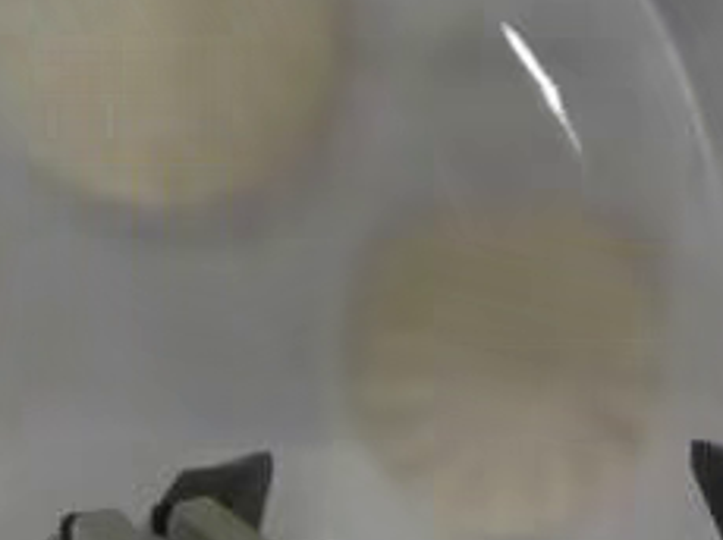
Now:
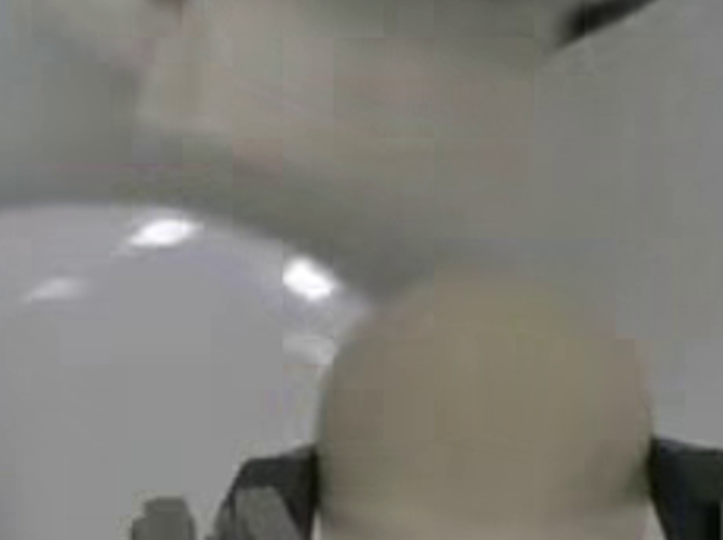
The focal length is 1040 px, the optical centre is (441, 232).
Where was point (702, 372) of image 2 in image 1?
out of view
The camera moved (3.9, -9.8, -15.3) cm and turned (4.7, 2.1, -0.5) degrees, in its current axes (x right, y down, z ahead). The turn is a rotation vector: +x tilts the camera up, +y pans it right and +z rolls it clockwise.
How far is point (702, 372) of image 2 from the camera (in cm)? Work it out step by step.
In image 1: out of view, so can't triangulate
Estimated depth ≈ 48.2 cm
